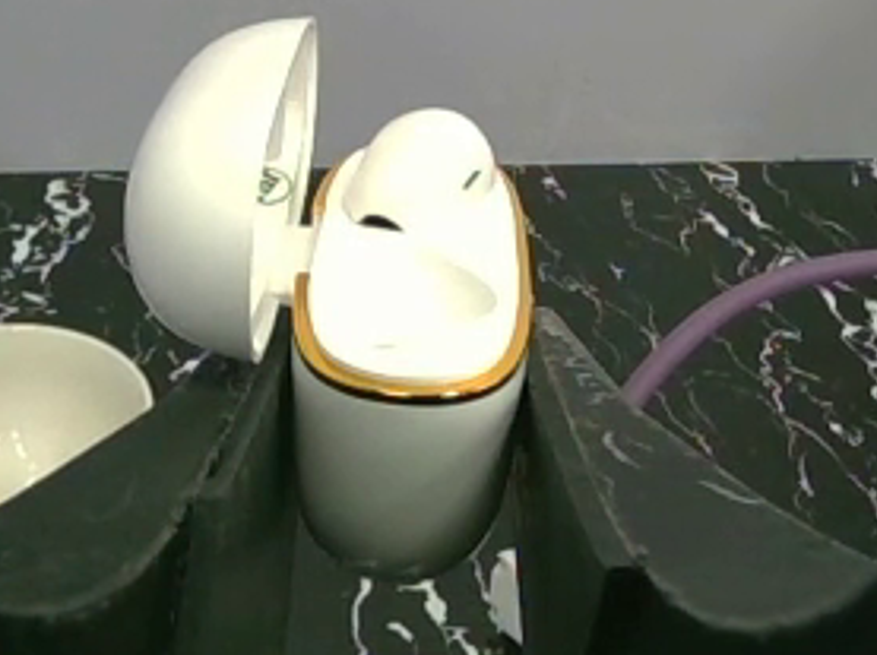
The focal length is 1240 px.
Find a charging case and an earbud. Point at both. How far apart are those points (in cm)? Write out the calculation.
Charging case: pixel (410, 302), depth: about 11.5 cm
Earbud: pixel (425, 166), depth: about 13.1 cm
Gap in the image plane: about 1.3 cm
Depth gap = 13.1 - 11.5 = 1.6 cm
Distance = sqrt(gap in the image plane^2 + depth gap^2) = sqrt(1.3^2 + 1.6^2) = 2.1 cm
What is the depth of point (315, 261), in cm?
12.0
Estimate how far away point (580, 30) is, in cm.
81.8
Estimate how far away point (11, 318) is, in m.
0.644
